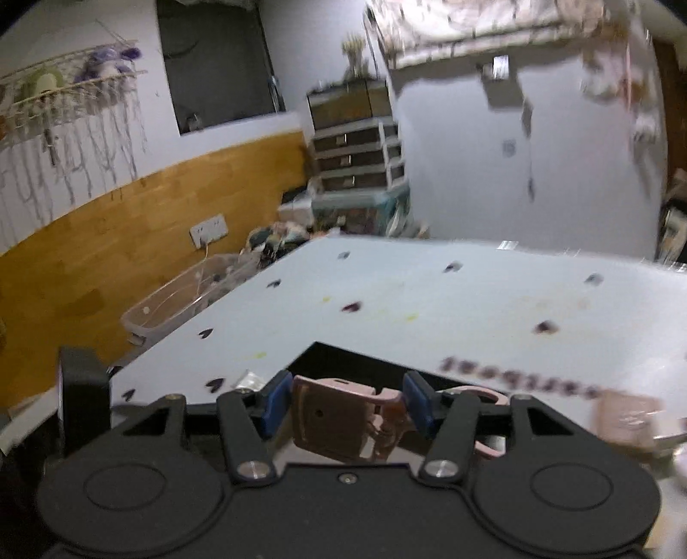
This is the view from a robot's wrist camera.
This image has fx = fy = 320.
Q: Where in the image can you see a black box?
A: x=344, y=357
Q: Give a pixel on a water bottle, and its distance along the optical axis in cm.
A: There isn't a water bottle in this view.
